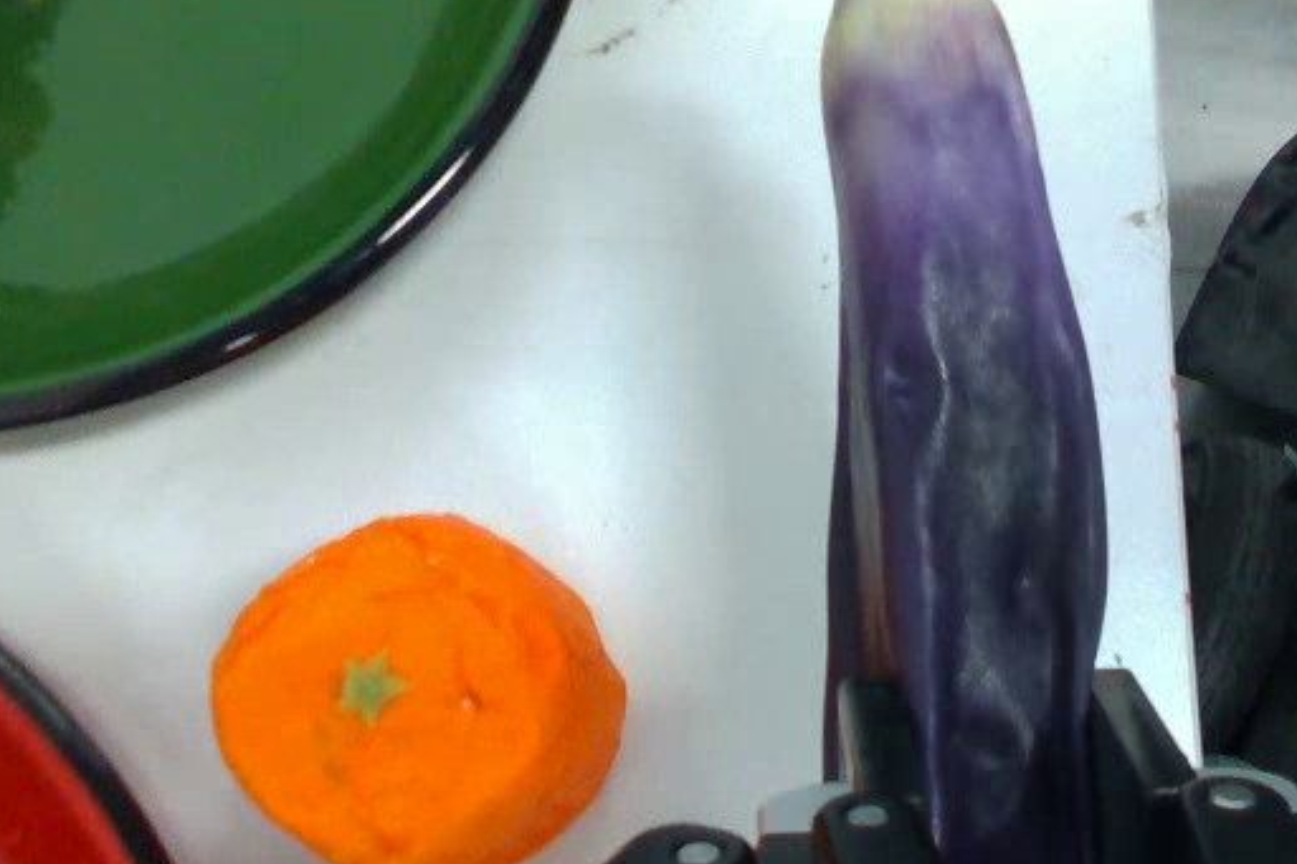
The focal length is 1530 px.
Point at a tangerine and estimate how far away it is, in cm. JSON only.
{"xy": [419, 700], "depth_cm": 22.3}
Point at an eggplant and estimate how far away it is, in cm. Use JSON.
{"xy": [966, 513], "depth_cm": 18.4}
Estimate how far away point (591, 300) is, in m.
0.282
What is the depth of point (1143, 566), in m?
0.277
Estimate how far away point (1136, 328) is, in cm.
28.3
